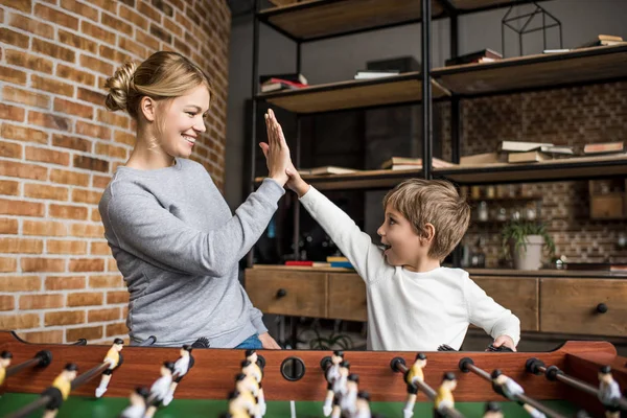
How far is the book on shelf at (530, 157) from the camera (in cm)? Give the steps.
Edges: (507, 160), (549, 157)
Physical size ≈ 16.7 cm
Apparent size = √((549 − 507)² + (160 − 157)²) = 42 px
Focal length ≈ 560 px
Depth = focal length × physical size ÷ apparent size = 560 × 16.7 ÷ 42 = 222.7 cm
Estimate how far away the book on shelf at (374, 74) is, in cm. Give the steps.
Edges: (354, 75), (399, 73)
Physical size ≈ 20.9 cm
Apparent size = √((399 − 354)² + (75 − 73)²) = 45 px
Depth = focal length × physical size ÷ apparent size = 560 × 20.9 ÷ 45 = 260.1 cm
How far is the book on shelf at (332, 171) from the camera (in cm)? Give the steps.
Edges: (298, 172), (357, 169)
Physical size ≈ 27.1 cm
Apparent size = √((357 − 298)² + (172 − 169)²) = 59 px
Depth = focal length × physical size ÷ apparent size = 560 × 27.1 ÷ 59 = 257.2 cm
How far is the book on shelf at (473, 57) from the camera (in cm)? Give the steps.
Edges: (444, 61), (501, 54)
Physical size ≈ 24.1 cm
Apparent size = √((501 − 444)² + (61 − 54)²) = 57 px
Depth = focal length × physical size ÷ apparent size = 560 × 24.1 ÷ 57 = 236.8 cm
